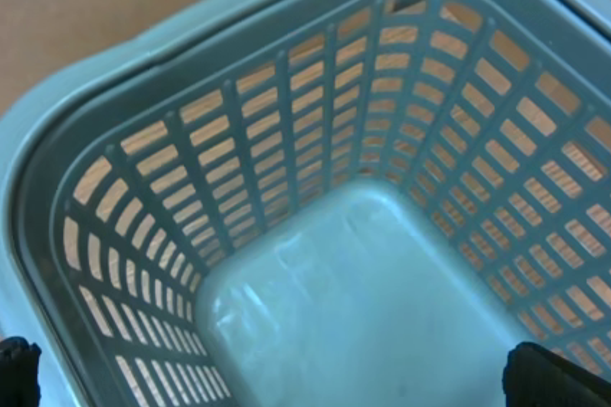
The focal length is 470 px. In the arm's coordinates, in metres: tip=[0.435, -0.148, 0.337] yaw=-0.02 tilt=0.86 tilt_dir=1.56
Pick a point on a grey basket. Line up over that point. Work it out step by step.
Grey basket: at (43, 183)
Going straight down, the gripper lands at: (285, 395)
Gap right in the image ≈ -0.107 m
Gap up in the image ≈ 0.080 m
Image right, in the arm's axes = (cos(yaw), sin(yaw)) = (cos(-0.02), sin(-0.02)) = (1.000, -0.020)
Image up, in the arm's axes = (-sin(yaw), cos(yaw)) = (0.020, 1.000)
Move = gap right · image right + gap up · image up = -0.107 · (1.000, -0.020) + 0.080 · (0.020, 1.000) = (-0.105, 0.082) m
Target = tip + move = (0.435, -0.148) + (-0.105, 0.082) = (0.330, -0.066) m
Distance to move = √((-0.105)² + 0.082²) = 0.133 m
Lined up already (within 0.02 m)? 0.133 ≥ 0.02, so no
